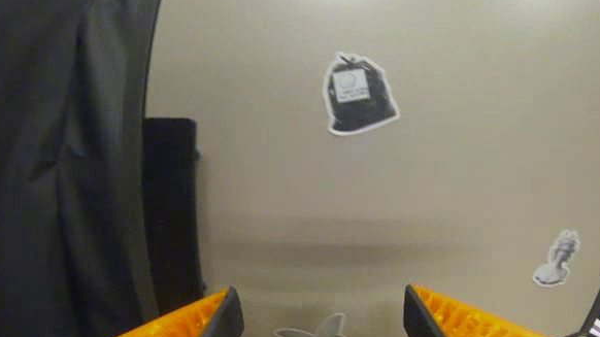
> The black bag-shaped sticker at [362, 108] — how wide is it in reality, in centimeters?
3.7 centimeters
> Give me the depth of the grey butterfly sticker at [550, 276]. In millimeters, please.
194 millimeters
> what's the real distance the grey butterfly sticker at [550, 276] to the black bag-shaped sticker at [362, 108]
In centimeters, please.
19.8 centimeters
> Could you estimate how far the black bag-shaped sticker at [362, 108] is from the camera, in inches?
7.5 inches
